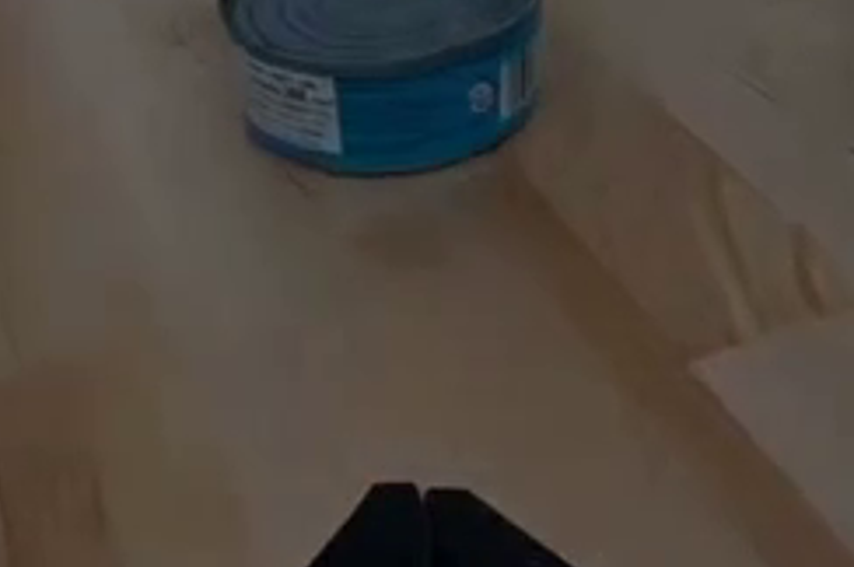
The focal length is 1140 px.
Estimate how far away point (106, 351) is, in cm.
25.1
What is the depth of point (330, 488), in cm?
21.7
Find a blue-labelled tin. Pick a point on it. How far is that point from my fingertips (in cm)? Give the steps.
Where the fingertips would meet: at (441, 548), depth ≈ 11.0 cm
Blue-labelled tin: at (386, 47), depth ≈ 27.4 cm
Ahead = object depth − fingertip depth = 27.4 − 11.0 = 16.4 cm
Right of the fingertips ≈ 0.2 cm
Down from the fingertips ≈ -9.2 cm
Distance = √(ahead² + right² + down²) = √(16.4² + 0.2² + (-9.2)²) = 18.8 cm
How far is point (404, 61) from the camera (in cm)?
27.0
